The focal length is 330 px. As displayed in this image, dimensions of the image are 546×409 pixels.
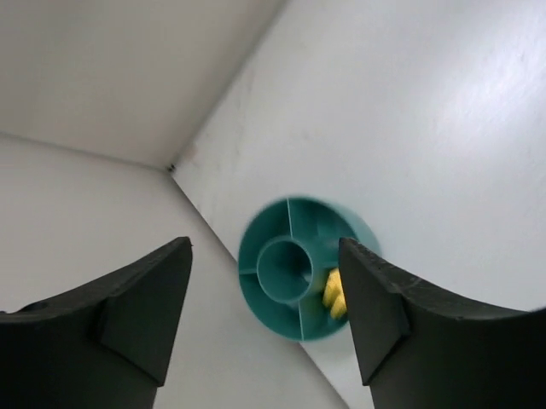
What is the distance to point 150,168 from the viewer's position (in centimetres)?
57.2

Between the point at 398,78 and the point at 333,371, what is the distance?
1.202ft

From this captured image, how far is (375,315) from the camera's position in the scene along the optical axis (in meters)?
0.096

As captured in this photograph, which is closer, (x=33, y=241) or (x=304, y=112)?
(x=33, y=241)

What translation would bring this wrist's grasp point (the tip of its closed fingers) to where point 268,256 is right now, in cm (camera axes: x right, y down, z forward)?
(-0.1, 3.2, 18.9)

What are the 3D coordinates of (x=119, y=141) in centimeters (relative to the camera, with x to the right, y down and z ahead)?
(-23.4, -10.2, 50.0)

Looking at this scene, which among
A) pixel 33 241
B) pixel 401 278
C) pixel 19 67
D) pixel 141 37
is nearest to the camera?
pixel 401 278

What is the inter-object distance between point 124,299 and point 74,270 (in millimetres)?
268

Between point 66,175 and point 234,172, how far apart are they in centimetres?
22.2

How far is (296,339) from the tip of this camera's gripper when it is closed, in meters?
0.224

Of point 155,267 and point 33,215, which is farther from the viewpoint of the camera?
point 33,215

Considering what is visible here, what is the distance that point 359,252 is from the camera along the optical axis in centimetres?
12.0

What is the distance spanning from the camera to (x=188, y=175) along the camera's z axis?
563mm

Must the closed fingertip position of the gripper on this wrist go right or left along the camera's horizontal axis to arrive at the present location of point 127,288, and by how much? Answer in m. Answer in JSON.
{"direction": "left", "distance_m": 0.034}

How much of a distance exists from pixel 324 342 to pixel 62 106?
0.440 metres

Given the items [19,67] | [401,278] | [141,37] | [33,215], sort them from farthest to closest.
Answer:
[141,37] > [19,67] > [33,215] > [401,278]

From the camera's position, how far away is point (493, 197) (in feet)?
1.115

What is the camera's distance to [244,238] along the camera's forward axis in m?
0.379

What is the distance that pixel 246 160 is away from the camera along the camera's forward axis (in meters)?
0.502

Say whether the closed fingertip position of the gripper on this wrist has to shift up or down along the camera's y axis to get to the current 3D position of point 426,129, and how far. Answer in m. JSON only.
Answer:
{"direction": "up", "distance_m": 0.107}

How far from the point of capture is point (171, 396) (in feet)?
0.907

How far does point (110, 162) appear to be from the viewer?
1.638 ft

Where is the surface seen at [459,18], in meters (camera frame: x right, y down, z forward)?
(0.204, -0.212, 0.366)

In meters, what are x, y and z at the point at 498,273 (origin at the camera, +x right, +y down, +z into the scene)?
(0.225, 0.065, 0.333)

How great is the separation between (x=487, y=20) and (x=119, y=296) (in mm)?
440

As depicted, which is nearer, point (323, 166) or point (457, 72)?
point (457, 72)

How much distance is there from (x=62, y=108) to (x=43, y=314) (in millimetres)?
433
